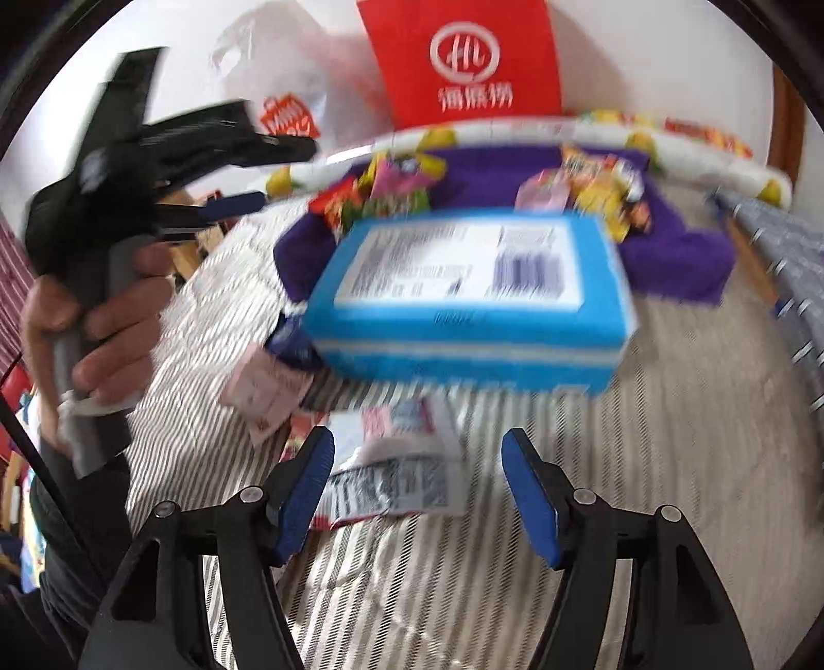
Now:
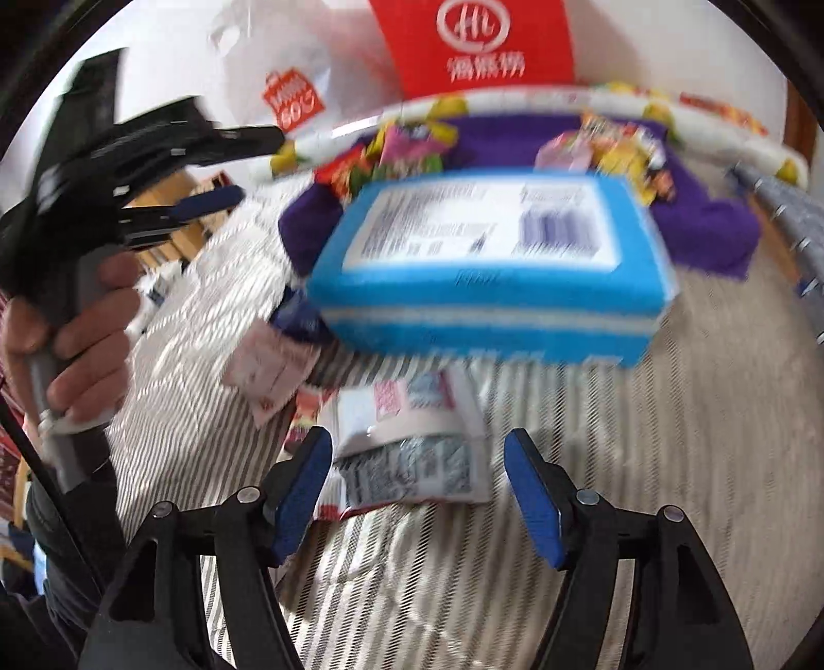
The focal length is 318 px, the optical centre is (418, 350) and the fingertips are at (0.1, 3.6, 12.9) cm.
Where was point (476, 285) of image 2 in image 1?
[452, 325]
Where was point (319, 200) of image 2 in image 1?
[312, 230]
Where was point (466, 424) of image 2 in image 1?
[445, 447]
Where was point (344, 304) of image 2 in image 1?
[335, 336]
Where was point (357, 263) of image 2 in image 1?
[347, 300]
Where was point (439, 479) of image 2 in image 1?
[418, 495]
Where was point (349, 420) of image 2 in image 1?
[340, 441]
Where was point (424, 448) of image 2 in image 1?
[405, 467]
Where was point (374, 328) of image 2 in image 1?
[362, 358]
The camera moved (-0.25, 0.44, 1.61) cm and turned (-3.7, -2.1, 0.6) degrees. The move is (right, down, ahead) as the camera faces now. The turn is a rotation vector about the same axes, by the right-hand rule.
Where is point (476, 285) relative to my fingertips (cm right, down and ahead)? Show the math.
Match in image 1: (452, 325)
Lens distortion: small
Corrected for the turn = (452, 325) rotated by (3.7, 2.1, -0.6) degrees = (464, 304)
Disparity in y = 304 - 285 = 19 px
Pixels from centre = 304 - 350 = -46 px
Depth = (focal length * move down - pixels from centre * move ahead) / disparity = (318 * 0.44 - (-46) * 1.61) / 19 = (139.92 - (-74.06)) / 19 = 213.98 / 19 = 11.3 cm
Right of the camera = (x - centre x) * depth / focal length = (476 - 418) * 11.3 / 318 = 2.1 cm
Down from the camera = (y - centre y) * depth / focal length = (285 - 350) * 11.3 / 318 = -2.3 cm
Offset = (right, down, depth) - fingertips = (2.1, -2.3, 11.3) - (0.1, 3.6, 12.9) = (2.0, -5.9, -1.6) cm
Would the fingertips close on that exact spot? no
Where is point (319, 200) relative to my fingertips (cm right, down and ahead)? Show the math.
Match in image 1: (312, 230)
Lens distortion: too large to triangulate
Depth: about 25.1 cm
Right of the camera: about -8.9 cm
Down from the camera: about -13.3 cm
Offset = (right, down, depth) - fingertips = (-8.9, -13.3, 25.1) - (0.1, 3.6, 12.9) = (-9.0, -16.9, 12.2) cm
Would the fingertips close on that exact spot? no
